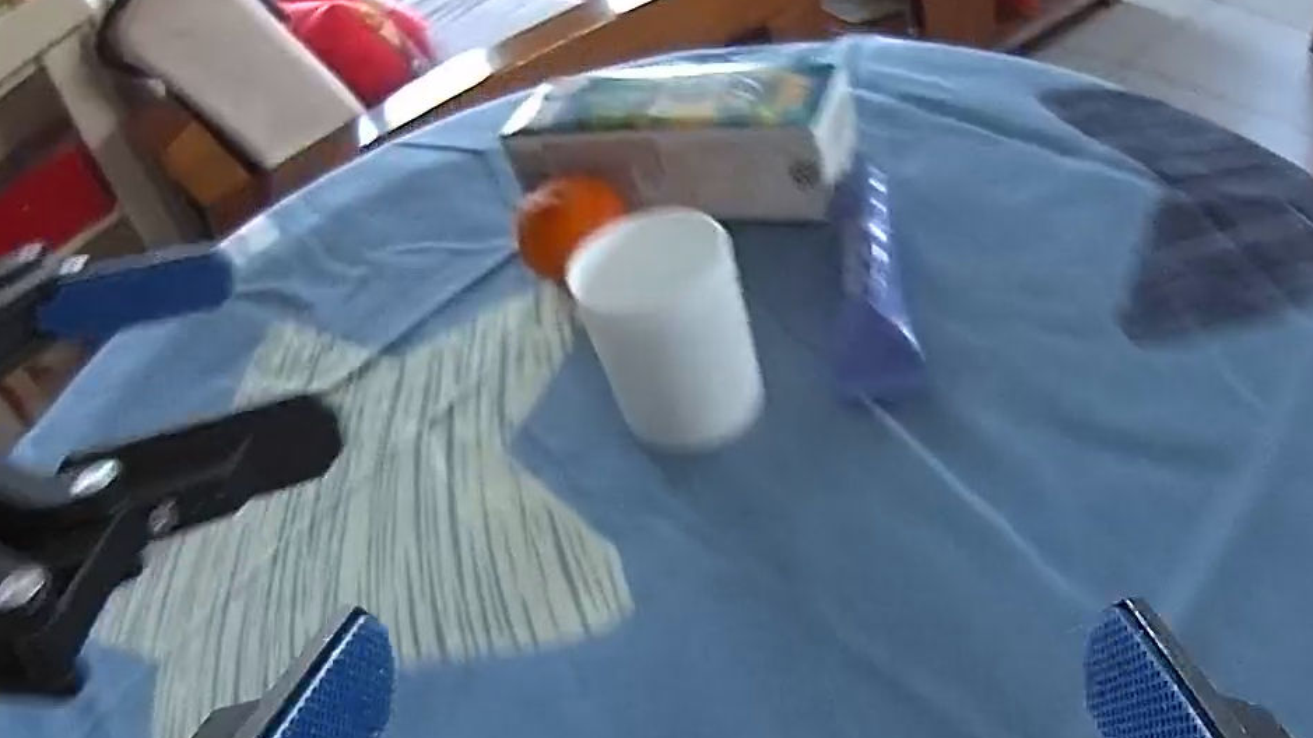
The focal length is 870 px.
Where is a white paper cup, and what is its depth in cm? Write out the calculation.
Position in the image: (670, 327)
Edges: (594, 350), (748, 314)
Size in pixels = √((748 - 594)² + (350 - 314)²) = 158 px
Physical size ≈ 4.0 cm
Distance = focal length × physical size / size in pixels = 870 × 4.0 / 158 = 22.0 cm
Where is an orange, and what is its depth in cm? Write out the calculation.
Position in the image: (568, 215)
Edges: (522, 262), (602, 177)
Size in pixels = √((602 - 522)² + (262 - 177)²) = 117 px
Physical size ≈ 4.1 cm
Distance = focal length × physical size / size in pixels = 870 × 4.1 / 117 = 30.5 cm
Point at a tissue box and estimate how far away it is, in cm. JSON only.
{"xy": [691, 136], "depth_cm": 28.8}
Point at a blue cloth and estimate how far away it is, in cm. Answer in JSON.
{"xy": [936, 639], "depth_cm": 18.1}
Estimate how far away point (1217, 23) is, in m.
1.930
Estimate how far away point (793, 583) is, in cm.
20.0
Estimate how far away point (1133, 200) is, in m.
0.268
